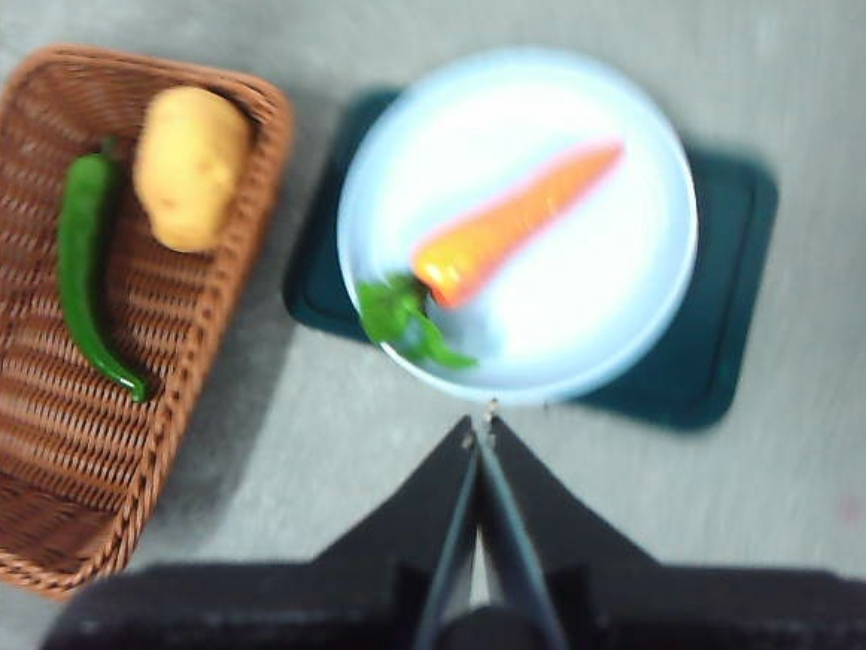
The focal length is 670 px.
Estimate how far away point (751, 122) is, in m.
0.406
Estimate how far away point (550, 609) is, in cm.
7.1
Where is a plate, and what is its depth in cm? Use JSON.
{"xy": [582, 301], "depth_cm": 38.3}
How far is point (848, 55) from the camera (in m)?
0.407
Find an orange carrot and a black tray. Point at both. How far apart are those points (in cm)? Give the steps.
Orange carrot: pixel (459, 260), depth ≈ 35.9 cm
Black tray: pixel (681, 386), depth ≈ 36.5 cm
Difference across the image ≈ 13.8 cm
Depth difference = 36.5 - 35.9 = 0.6 cm
Total distance = √(difference across the image² + depth difference²) = √(13.8² + 0.6²) = 13.8 cm
